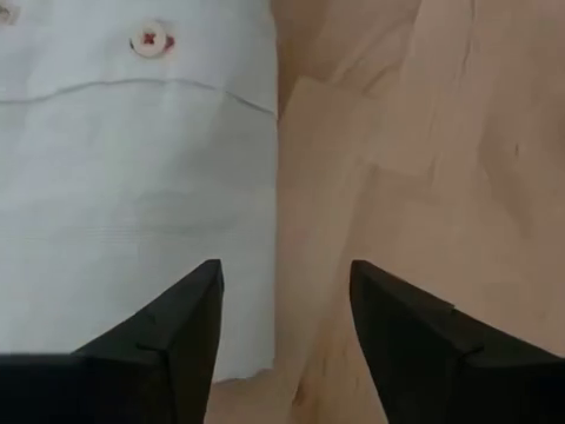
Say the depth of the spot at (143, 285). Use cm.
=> roughly 13.6 cm
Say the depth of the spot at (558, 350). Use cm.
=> roughly 15.2 cm
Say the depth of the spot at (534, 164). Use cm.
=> roughly 17.9 cm
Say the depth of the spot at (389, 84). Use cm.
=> roughly 19.1 cm
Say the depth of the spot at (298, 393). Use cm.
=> roughly 14.1 cm
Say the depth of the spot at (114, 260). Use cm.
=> roughly 13.6 cm
